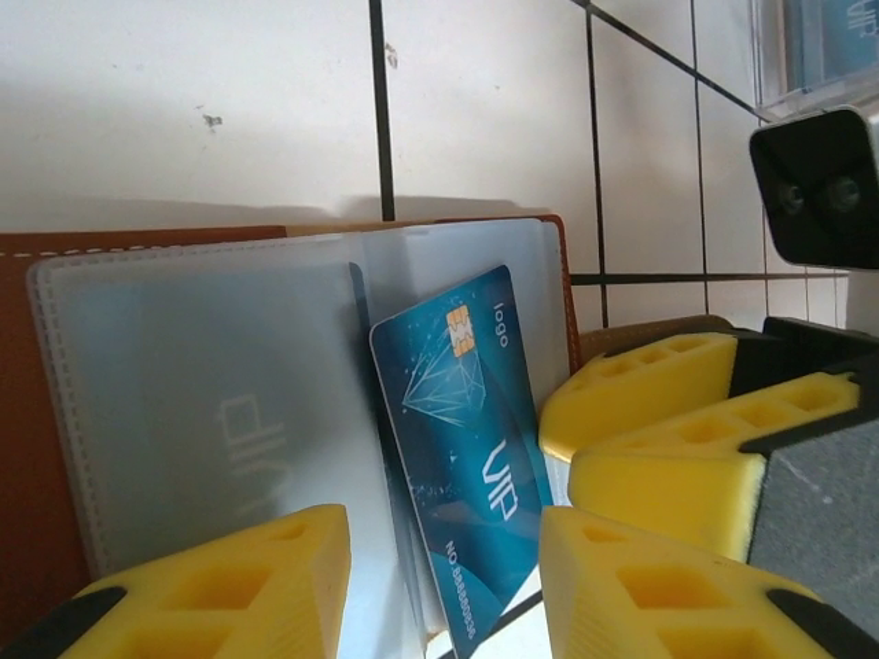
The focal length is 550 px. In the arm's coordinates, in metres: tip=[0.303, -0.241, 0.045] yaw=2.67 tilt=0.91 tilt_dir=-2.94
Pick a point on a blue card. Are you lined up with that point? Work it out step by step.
Blue card: at (460, 440)
Going straight down, the gripper lands at: (359, 504)
Error right in the picture ≈ 0.027 m
Error up in the picture ≈ 0.011 m
Picture right, in the arm's axes = (cos(yaw), sin(yaw)) = (cos(2.67), sin(2.67)) = (-0.891, 0.454)
Picture up, in the arm's axes = (-sin(yaw), cos(yaw)) = (-0.454, -0.891)
Move = error right × picture right + error up × picture up = 0.027 × (-0.891, 0.454) + 0.011 × (-0.454, -0.891) = (-0.029, 0.002) m
New position = tip + move = (0.303, -0.241) + (-0.029, 0.002) = (0.274, -0.239) m
Length of the move = √((-0.029)² + 0.002²) = 0.029 m
Lined up (within 0.02 m)? 0.029 ≥ 0.02, so no
